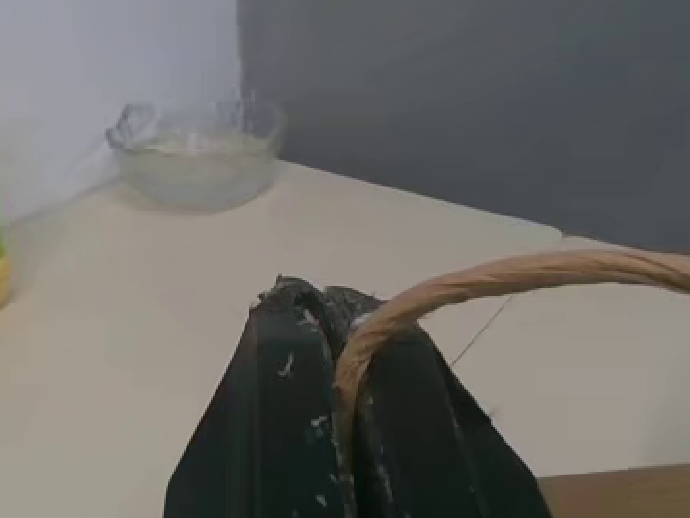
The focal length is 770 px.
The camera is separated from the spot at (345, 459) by 6 centimetres.
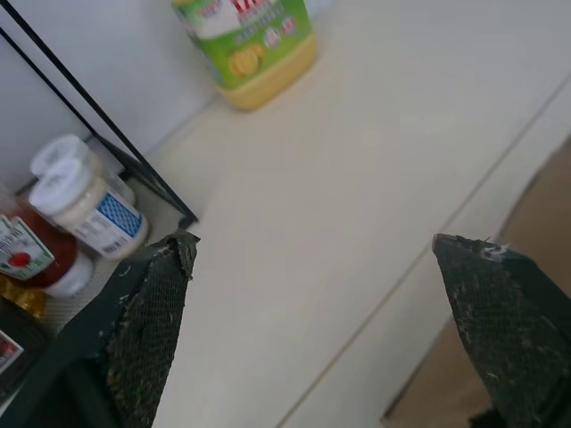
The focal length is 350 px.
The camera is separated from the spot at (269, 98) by 46 centimetres.
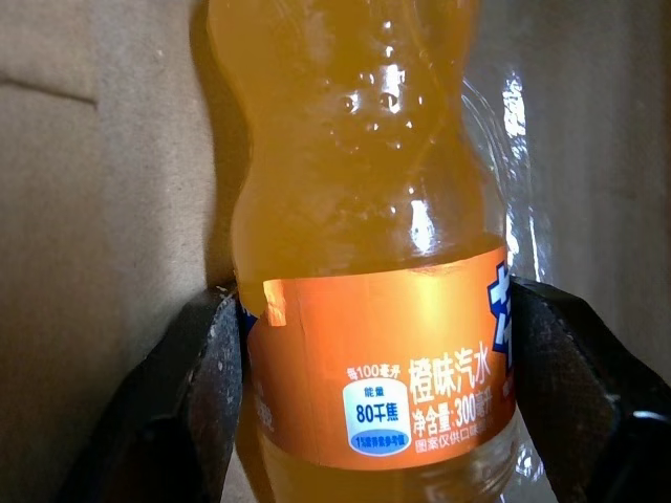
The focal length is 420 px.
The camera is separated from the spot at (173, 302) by 8 centimetres.
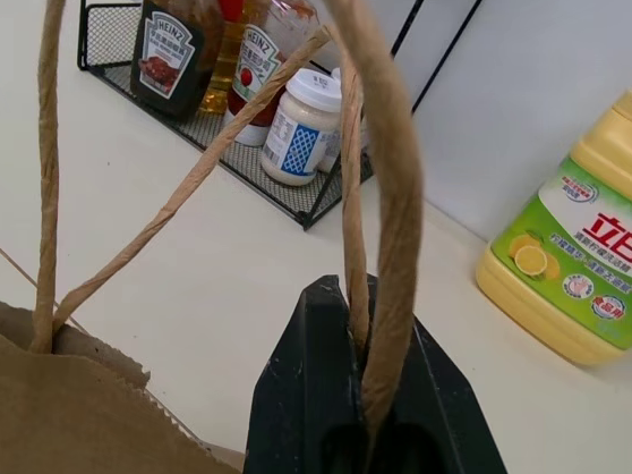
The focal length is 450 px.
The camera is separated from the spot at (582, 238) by 36 centimetres.
